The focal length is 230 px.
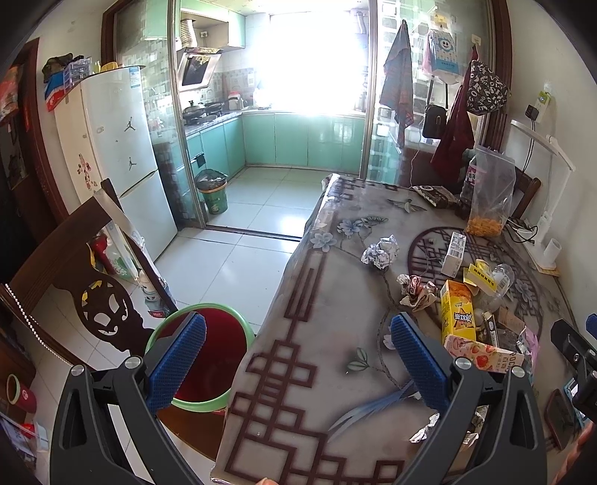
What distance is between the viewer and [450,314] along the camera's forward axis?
0.319 meters

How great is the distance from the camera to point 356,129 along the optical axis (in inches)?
89.28

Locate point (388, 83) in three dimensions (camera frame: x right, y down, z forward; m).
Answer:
(0.440, -0.831, 0.842)

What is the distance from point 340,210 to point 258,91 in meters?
2.754

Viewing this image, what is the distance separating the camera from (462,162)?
0.995m

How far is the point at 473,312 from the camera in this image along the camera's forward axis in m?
0.330

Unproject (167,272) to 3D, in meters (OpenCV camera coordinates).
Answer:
(-0.952, 0.155, 1.465)

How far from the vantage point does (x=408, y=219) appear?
0.598m

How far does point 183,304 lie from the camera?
1.268 m

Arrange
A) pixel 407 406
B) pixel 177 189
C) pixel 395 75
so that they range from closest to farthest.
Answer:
1. pixel 407 406
2. pixel 395 75
3. pixel 177 189

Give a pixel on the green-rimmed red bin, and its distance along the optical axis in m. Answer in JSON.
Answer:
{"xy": [209, 354], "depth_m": 0.551}

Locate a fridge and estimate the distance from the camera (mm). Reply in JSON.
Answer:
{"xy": [119, 160], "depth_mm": 1033}

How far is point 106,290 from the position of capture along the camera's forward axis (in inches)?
16.86

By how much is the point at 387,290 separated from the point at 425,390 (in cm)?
37.0

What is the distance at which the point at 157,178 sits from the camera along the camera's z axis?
55.80 inches

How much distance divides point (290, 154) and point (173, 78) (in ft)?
5.902

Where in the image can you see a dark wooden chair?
(71,276)

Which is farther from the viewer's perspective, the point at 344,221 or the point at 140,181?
the point at 140,181

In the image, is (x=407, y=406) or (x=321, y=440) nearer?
(x=321, y=440)

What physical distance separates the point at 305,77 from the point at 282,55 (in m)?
0.477
